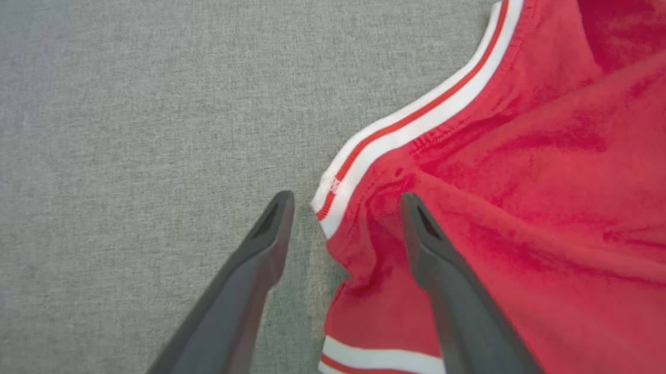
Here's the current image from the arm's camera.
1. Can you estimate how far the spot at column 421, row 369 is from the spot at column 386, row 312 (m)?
About 0.028 metres
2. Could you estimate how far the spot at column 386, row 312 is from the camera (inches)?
About 4.7 inches
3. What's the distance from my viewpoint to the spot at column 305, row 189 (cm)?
About 13.7 centimetres
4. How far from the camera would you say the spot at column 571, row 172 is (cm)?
About 12.7 centimetres
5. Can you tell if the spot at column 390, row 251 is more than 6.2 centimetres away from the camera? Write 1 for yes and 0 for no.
1
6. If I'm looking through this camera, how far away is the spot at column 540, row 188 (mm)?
About 127 millimetres
